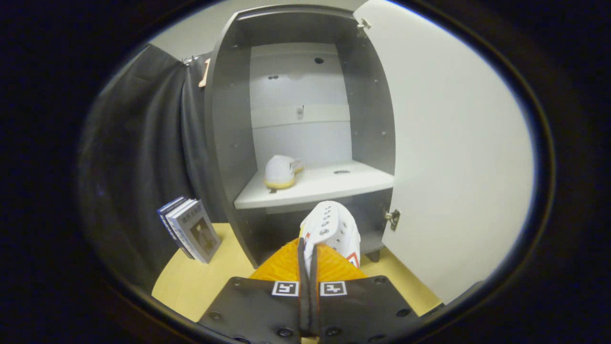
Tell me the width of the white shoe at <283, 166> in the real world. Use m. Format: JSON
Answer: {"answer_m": 0.063}
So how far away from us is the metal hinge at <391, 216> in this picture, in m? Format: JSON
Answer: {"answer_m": 0.315}
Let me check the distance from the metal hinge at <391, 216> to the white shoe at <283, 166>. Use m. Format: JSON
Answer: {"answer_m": 0.274}
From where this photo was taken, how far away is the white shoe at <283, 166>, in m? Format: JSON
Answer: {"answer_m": 0.310}
